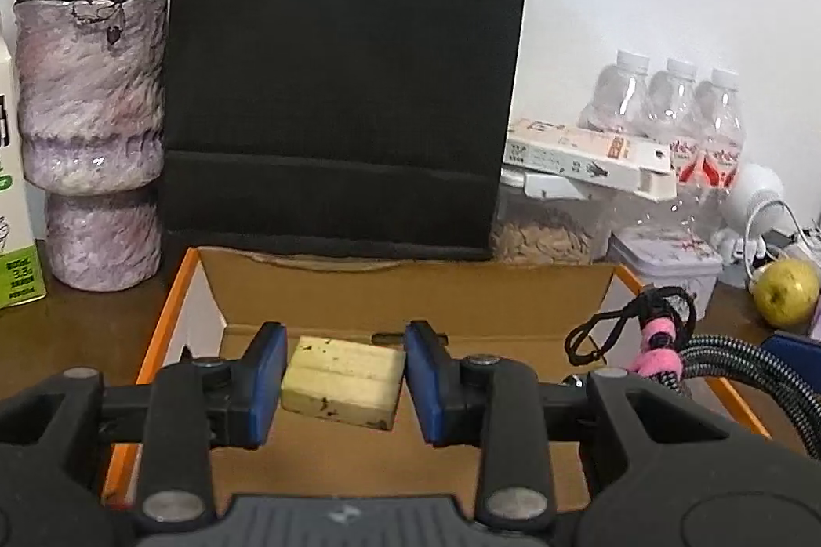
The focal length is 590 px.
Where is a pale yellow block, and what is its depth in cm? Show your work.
Pixel: (347, 382)
Edges: (286, 371), (399, 390)
Size in pixels = √((399 - 286)² + (390 - 371)²) = 115 px
Actual size ≈ 2.6 cm
Distance from the camera = focal length · actual size / size in pixels = 590 · 2.6 / 115 = 13.3 cm
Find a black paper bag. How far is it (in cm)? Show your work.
Pixel: (343, 42)
Edges: (165, 57), (512, 85)
Size in pixels = √((512 - 165)² + (85 - 57)²) = 348 px
Actual size ≈ 25.2 cm
Distance from the camera = focal length · actual size / size in pixels = 590 · 25.2 / 348 = 42.7 cm
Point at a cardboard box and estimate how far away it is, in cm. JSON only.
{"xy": [517, 311], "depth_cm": 43.6}
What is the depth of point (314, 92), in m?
0.415
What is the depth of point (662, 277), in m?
0.459
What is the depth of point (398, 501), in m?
0.061
